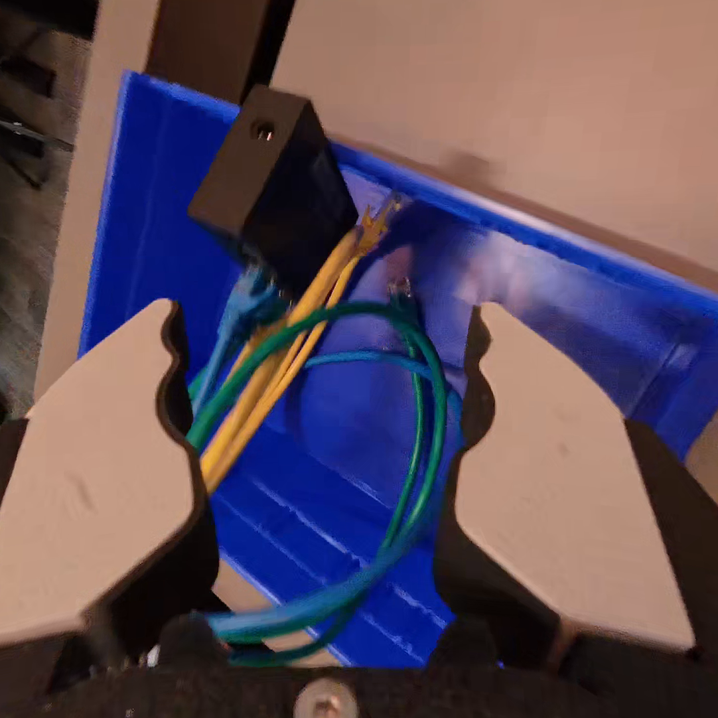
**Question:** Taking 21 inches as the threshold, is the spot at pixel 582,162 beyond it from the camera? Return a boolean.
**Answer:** false

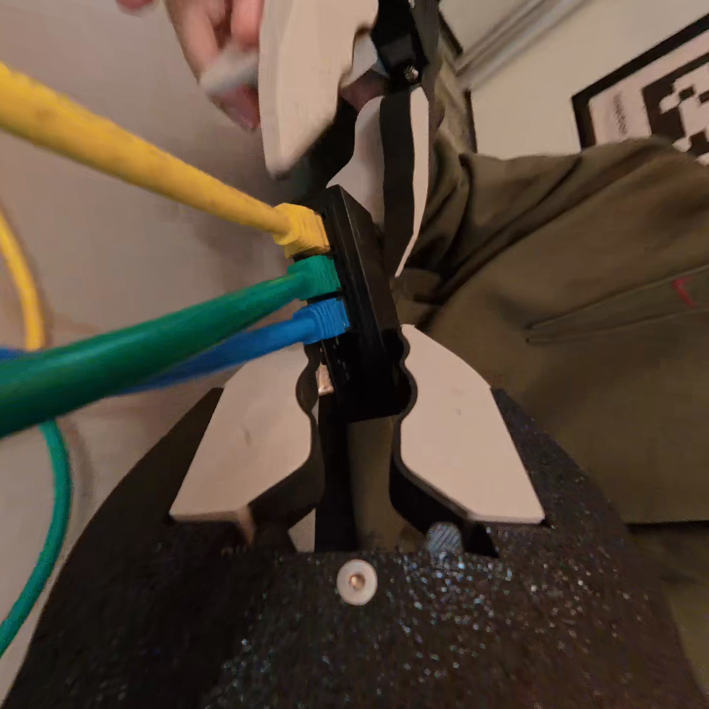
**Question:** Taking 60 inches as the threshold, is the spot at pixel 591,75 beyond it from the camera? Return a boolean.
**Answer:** true

